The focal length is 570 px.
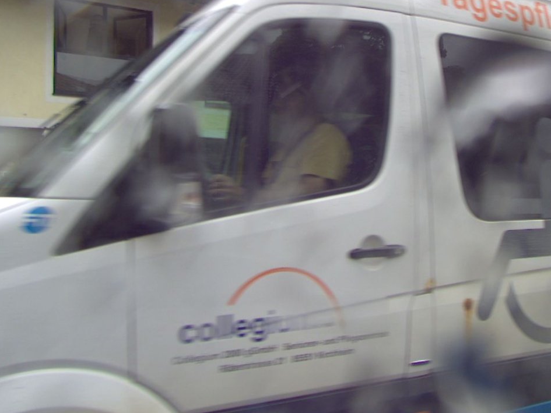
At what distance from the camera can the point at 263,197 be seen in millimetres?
1991

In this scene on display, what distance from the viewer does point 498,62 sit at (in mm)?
2481

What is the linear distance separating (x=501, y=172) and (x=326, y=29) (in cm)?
118

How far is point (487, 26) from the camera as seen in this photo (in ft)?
8.22

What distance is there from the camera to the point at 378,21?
2458 millimetres

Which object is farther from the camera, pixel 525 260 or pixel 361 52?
pixel 525 260

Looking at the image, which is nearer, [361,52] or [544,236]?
[361,52]

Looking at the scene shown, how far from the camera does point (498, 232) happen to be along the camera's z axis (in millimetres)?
2404

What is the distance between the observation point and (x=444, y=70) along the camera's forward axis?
2.47 meters

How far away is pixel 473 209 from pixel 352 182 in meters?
0.63

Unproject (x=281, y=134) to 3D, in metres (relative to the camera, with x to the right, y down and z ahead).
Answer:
(0.03, -0.26, 2.14)

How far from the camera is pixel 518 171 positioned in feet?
8.16

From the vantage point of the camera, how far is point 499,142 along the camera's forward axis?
250 cm

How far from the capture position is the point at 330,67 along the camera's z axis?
2.18 meters

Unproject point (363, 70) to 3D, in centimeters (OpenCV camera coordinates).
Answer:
(35, -51, 221)

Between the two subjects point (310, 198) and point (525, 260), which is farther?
point (525, 260)

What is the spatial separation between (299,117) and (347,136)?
19cm

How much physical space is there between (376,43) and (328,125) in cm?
40

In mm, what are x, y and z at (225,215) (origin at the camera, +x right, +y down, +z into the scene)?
(-166, 28, 1959)

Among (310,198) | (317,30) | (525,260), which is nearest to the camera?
(310,198)

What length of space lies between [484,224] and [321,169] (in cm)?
79

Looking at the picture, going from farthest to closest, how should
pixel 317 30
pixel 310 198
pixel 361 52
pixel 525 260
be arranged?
pixel 317 30
pixel 525 260
pixel 361 52
pixel 310 198

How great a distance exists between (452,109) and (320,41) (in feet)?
2.36
